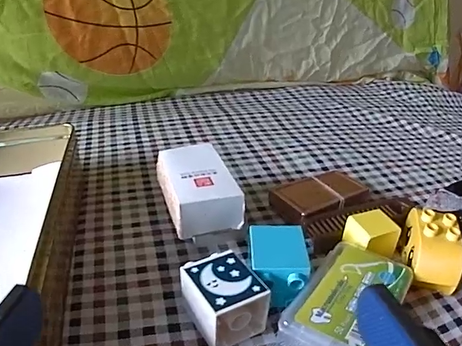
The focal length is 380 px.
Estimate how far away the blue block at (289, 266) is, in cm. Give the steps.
Real size ≈ 3.2 cm
Edges: (252, 269), (311, 265)
Size in the image = √((311 − 252)² + (269 − 265)²) = 59 px
Distance from the camera = focal length × real size ÷ size in the image = 380 × 3.2 ÷ 59 = 20.6 cm
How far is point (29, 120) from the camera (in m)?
0.46
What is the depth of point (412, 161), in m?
0.36
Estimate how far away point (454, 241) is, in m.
0.19
